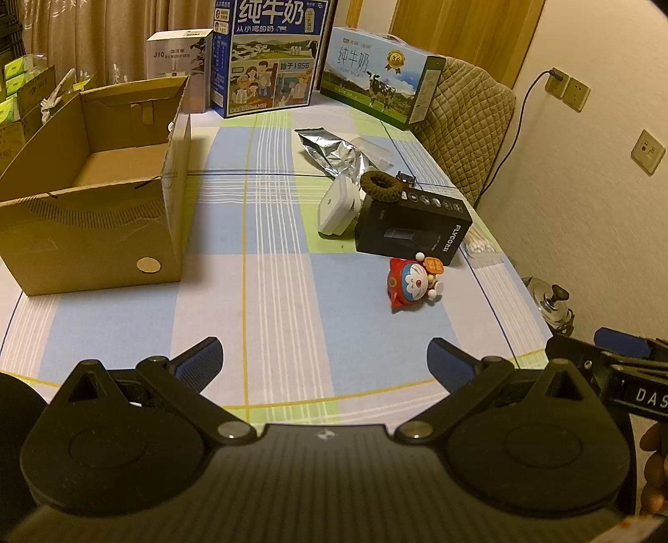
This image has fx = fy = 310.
Operator: Is the red Doraemon toy at (x=411, y=282) out past 9 inches from the camera?
Robot: Yes
Operator: Please report the distance between the lens and the open cardboard box at (x=100, y=200).
Robot: About 8.0 inches
Operator: From where the camera stands, is the white case at (x=336, y=207) or the humidifier box at (x=179, y=54) closer?
Robot: The white case
Operator: What's the camera depth reading for the silver foil bag at (x=330, y=152)?
Robot: About 19.1 inches
Operator: i need the depth for the black FLYCO box at (x=413, y=228)
Robot: About 13.9 inches
Operator: How far is pixel (x=488, y=388) from me, looking through this camera?
Robot: About 2.9 inches
Operator: Could you tell me how far apart the black FLYCO box at (x=413, y=228) and the open cardboard box at (x=100, y=200) really are?
Robot: About 12.7 inches
